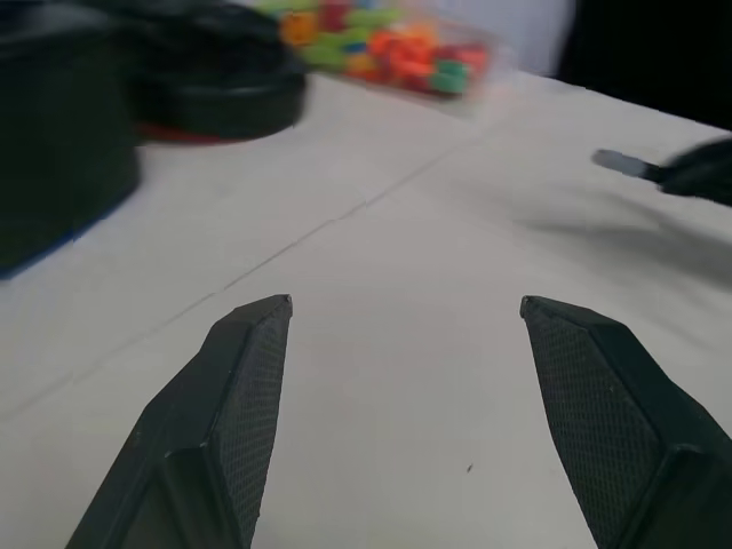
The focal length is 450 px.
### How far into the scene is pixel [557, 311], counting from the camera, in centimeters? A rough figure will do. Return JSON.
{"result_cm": 9}

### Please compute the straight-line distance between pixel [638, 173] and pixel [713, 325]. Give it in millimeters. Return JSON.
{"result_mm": 107}

